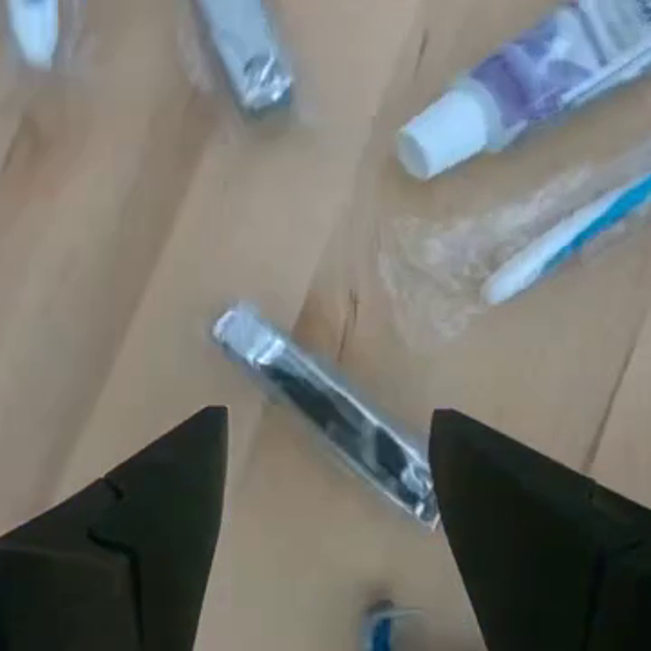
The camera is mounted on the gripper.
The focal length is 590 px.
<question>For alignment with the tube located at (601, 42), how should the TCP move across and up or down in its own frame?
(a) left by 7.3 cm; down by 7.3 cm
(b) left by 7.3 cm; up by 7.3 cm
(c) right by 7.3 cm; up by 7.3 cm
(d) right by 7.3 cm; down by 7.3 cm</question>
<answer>(c) right by 7.3 cm; up by 7.3 cm</answer>
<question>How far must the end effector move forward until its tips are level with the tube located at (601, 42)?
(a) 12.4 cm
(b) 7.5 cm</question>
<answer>(b) 7.5 cm</answer>
